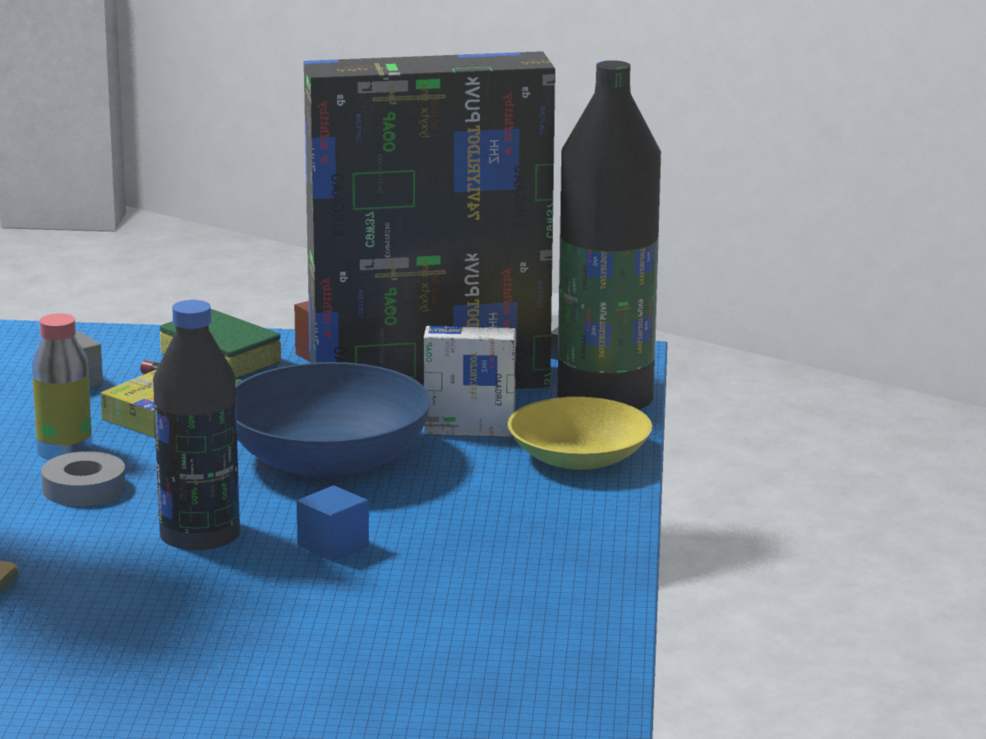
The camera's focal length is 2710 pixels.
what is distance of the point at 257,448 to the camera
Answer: 7.4 ft
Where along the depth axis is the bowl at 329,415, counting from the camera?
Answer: 7.8 ft
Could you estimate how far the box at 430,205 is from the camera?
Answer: 7.9 ft
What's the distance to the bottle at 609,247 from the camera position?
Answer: 7.8 ft
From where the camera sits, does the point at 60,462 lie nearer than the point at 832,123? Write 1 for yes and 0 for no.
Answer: 1
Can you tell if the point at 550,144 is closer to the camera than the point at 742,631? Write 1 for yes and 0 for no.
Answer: 1
